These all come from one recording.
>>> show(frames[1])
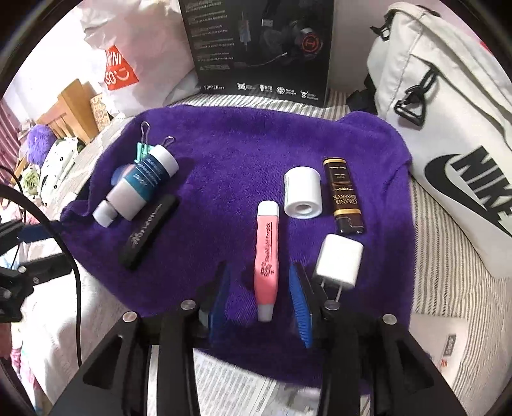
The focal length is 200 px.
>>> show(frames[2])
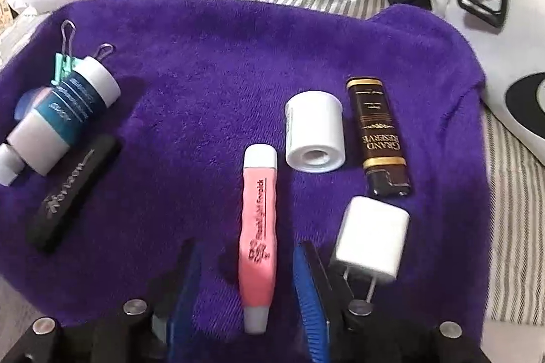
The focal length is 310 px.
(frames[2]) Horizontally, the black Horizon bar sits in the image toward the left.
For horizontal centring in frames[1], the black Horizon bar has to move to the right.
